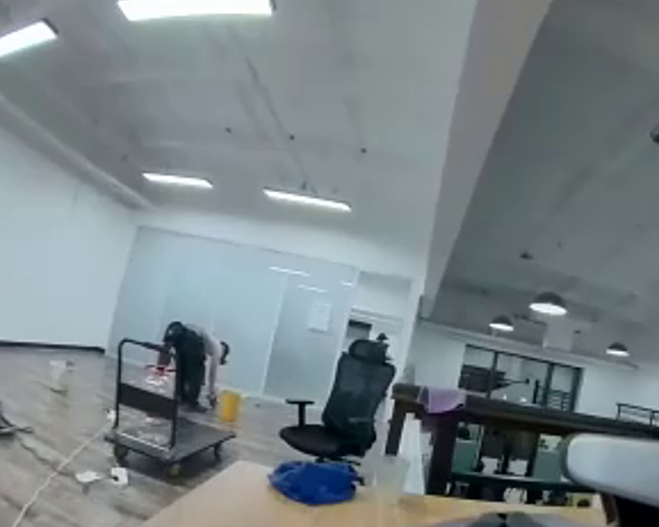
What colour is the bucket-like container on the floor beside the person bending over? It's yellow.
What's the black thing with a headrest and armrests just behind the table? An office chair
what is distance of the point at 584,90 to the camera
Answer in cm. 231
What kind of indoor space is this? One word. Office
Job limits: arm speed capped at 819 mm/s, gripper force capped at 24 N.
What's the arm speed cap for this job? The arm speed is capped at 819 mm/s.
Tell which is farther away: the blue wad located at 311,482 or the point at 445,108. point at 445,108
